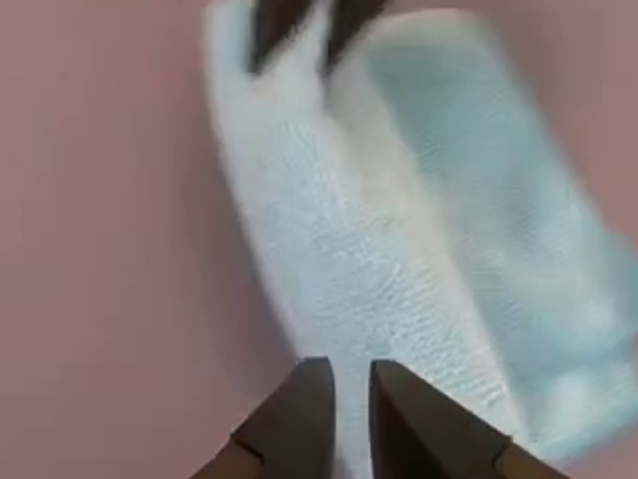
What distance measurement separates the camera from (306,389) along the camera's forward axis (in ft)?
0.29

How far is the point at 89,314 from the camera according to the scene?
207 mm

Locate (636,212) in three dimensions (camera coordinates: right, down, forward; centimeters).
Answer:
(11.7, -1.0, 24.8)

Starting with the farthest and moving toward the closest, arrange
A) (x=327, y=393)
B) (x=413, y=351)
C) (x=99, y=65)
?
1. (x=99, y=65)
2. (x=413, y=351)
3. (x=327, y=393)

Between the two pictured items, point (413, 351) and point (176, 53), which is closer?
point (413, 351)

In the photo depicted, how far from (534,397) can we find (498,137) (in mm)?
92

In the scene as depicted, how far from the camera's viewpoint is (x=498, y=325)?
21.4 centimetres

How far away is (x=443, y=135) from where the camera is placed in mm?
236

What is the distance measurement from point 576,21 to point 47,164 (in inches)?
8.53

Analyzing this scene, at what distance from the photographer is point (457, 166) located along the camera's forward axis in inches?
9.20

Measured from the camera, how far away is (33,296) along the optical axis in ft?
0.68

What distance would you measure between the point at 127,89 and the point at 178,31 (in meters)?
0.03

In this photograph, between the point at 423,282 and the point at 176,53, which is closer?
the point at 423,282

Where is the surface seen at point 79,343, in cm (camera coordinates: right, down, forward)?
(-7.6, 3.3, 20.3)

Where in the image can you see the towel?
[411, 242]

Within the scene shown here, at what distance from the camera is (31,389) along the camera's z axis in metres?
0.20

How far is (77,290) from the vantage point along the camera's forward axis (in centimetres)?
21.0

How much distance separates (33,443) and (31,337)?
0.110 ft
